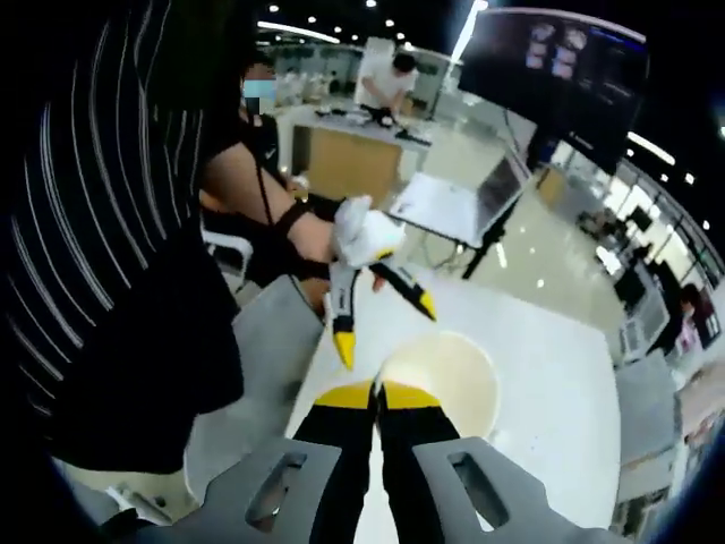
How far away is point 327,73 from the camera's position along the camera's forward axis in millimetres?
4085

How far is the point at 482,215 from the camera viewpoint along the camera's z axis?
2.042ft

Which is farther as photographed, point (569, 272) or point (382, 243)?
point (569, 272)

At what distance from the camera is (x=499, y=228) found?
69.3cm

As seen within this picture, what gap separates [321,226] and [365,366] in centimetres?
31.3

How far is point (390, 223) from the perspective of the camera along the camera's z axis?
10.83 inches

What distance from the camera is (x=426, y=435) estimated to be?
0.217ft

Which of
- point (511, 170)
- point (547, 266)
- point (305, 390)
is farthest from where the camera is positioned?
point (547, 266)

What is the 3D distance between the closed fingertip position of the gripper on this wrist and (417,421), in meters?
0.051

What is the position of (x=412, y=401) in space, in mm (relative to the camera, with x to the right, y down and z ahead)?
(16, 54, 91)

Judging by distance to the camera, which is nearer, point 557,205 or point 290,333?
point 290,333

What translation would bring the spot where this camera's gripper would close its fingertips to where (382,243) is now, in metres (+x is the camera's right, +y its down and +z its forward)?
(-0.003, -0.091, 0.135)

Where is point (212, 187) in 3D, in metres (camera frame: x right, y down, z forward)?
(-0.231, -0.125, 0.268)

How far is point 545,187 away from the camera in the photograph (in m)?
3.790

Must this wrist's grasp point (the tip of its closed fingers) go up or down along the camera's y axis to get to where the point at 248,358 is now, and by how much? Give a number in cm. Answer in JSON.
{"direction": "down", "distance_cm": 8.3}

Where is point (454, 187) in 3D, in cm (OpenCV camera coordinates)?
(30.0, -33.2, 82.6)

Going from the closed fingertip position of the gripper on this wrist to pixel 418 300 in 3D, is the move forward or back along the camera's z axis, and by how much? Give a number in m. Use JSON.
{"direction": "forward", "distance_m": 0.220}

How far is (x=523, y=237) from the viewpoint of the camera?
9.532ft

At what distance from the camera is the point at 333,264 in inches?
11.85

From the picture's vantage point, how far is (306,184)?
107.4cm

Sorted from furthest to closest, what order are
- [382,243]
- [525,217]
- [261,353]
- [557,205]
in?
[557,205] > [525,217] > [261,353] > [382,243]

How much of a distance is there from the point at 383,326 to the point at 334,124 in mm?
1831

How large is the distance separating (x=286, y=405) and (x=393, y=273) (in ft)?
1.123

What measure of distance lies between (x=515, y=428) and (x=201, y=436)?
65.6 cm

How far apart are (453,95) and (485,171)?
2.360 m

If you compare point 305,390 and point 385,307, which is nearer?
point 305,390

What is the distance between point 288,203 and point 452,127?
5883mm
